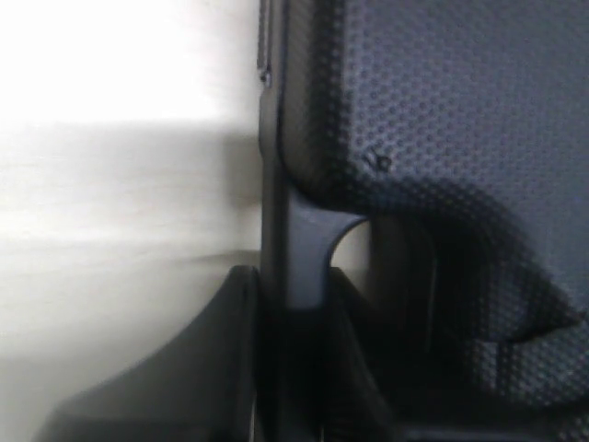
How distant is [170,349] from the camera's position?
0.242 ft

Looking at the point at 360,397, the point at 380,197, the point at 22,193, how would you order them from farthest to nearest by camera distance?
the point at 22,193 > the point at 380,197 > the point at 360,397

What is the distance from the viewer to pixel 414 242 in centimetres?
11.0

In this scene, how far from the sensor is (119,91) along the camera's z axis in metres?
0.12

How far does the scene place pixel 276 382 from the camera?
3.86 inches

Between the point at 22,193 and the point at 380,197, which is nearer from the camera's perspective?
the point at 380,197

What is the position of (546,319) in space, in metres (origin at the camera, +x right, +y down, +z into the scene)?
(0.050, 0.024, 0.091)

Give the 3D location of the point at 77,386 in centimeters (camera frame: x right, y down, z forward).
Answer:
(-5.9, 5.1, 12.6)

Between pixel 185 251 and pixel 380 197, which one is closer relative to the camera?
pixel 380 197

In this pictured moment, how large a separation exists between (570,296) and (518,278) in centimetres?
1.1

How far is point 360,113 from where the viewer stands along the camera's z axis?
0.08 meters

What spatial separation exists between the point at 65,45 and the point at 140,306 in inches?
2.87

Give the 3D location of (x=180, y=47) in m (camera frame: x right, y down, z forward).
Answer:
(-0.031, -0.043, 0.127)

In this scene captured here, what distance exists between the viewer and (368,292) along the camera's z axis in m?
0.14

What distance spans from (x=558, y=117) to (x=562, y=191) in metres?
0.01

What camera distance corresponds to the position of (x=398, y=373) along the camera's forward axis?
0.225 ft

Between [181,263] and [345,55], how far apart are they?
0.255 ft

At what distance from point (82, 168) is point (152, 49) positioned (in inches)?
1.48

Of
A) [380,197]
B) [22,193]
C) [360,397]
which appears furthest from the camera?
[22,193]

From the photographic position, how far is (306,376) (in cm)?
9.9

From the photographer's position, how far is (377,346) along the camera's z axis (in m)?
0.08

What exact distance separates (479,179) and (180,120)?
81 mm

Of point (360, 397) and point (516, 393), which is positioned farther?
point (516, 393)
